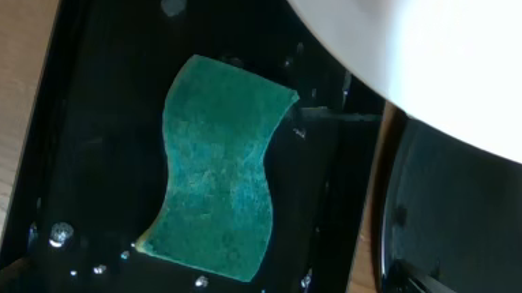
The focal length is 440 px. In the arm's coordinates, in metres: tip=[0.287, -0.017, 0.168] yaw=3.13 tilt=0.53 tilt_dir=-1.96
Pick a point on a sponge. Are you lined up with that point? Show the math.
Sponge: pixel (218, 167)
Going straight down, the gripper lands at: (149, 194)
Offset right in the image ~ 0.036 m
Offset up in the image ~ 0.017 m
Image right, in the arm's axes = (cos(yaw), sin(yaw)) = (cos(3.13), sin(3.13)) = (-1.000, 0.012)
Image up, in the arm's axes = (-sin(yaw), cos(yaw)) = (-0.012, -1.000)
Move = offset right * image right + offset up * image up = 0.036 * (-1.000, 0.012) + 0.017 * (-0.012, -1.000) = (-0.036, -0.017) m
Goal = tip + move = (0.287, -0.017) + (-0.036, -0.017) = (0.251, -0.034) m
Length of the move = sqrt((-0.036)**2 + (-0.017)**2) = 0.040 m
Lined up (within 0.02 m)? 0.040 >= 0.02, so no
